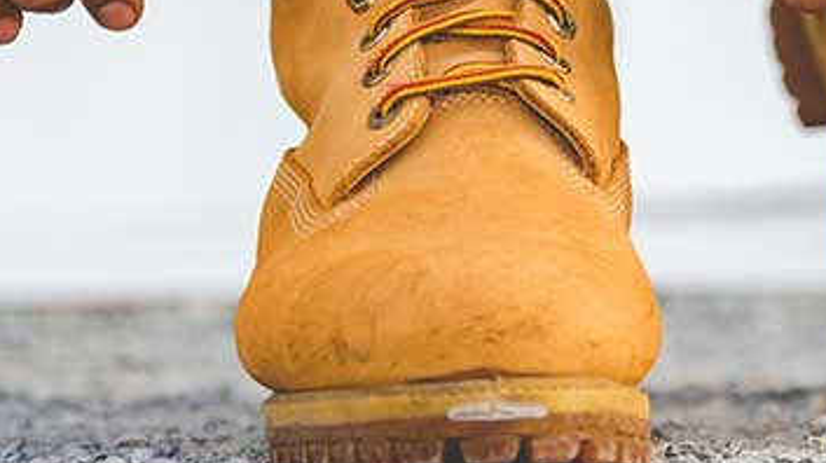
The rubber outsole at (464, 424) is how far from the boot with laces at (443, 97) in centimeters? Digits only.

10.3

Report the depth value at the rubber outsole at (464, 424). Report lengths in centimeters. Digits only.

88.2

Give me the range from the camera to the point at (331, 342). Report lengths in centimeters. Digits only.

89.4

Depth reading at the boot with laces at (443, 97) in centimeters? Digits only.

93.6

